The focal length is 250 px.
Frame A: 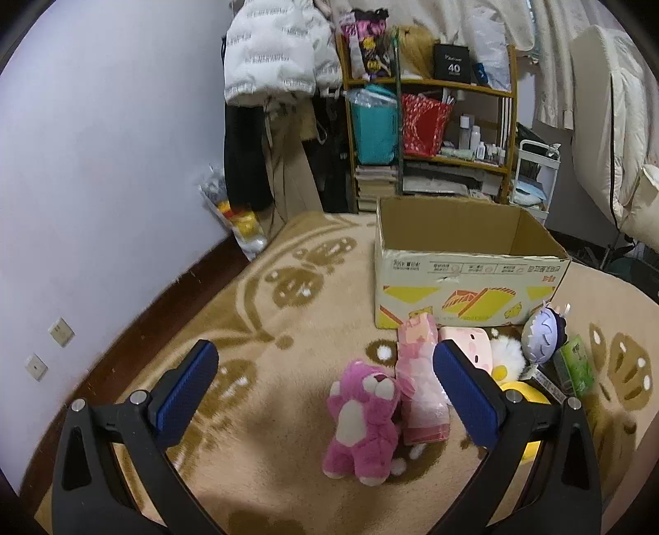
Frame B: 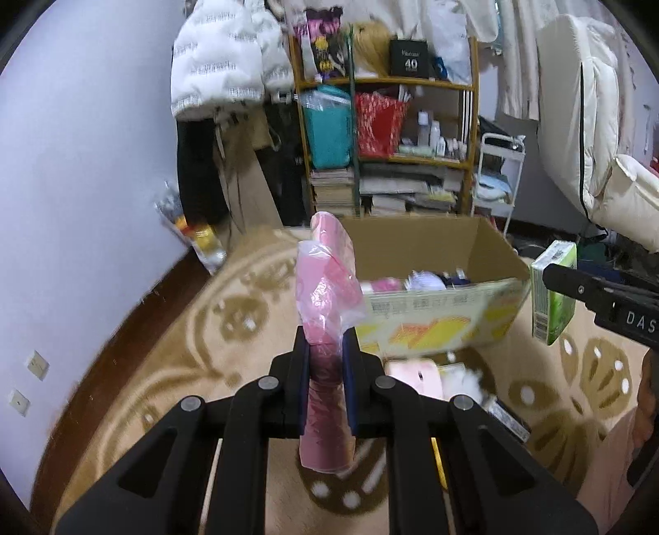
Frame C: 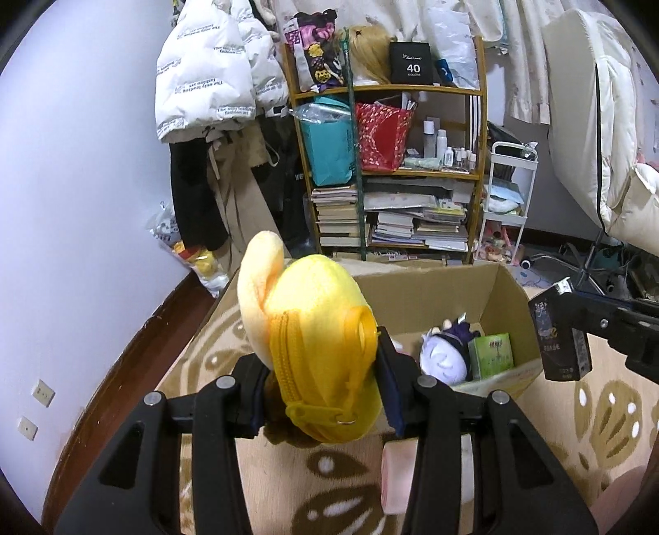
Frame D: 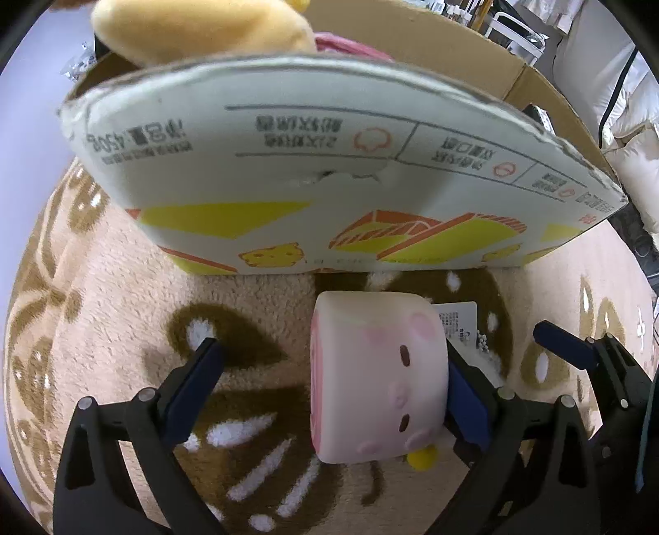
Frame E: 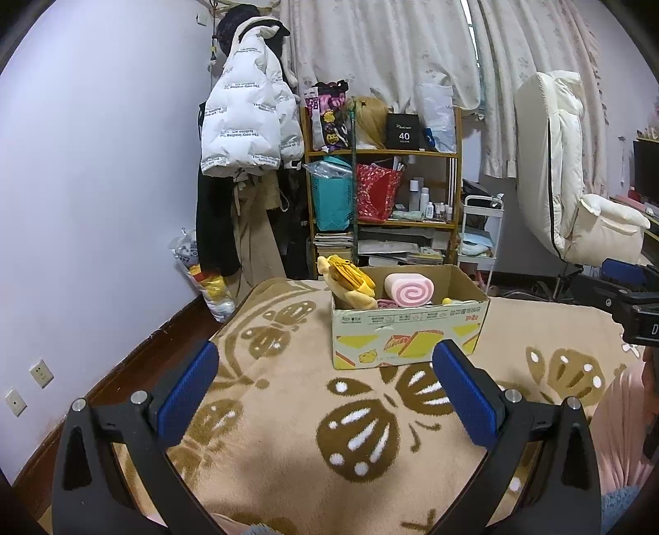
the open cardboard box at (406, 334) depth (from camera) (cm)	33.9
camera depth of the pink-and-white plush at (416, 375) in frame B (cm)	21.5
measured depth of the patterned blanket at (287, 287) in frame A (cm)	38.9
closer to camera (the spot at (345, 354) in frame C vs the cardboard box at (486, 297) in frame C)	spot at (345, 354) in frame C
